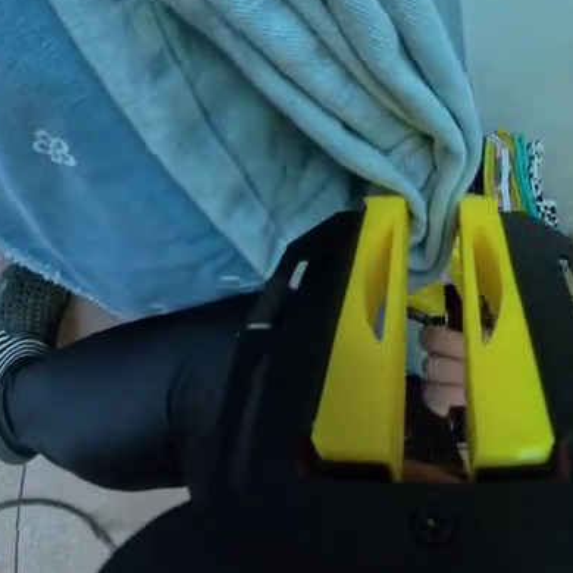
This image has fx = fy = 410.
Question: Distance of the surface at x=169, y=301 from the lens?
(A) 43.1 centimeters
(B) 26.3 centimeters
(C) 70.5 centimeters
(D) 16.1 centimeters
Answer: A

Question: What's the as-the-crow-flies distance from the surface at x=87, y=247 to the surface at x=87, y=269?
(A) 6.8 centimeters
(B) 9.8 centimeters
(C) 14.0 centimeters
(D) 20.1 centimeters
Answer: A

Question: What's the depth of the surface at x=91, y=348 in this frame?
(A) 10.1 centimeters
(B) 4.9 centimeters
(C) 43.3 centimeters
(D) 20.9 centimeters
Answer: C

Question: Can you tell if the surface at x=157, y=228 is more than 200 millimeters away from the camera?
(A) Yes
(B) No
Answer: A

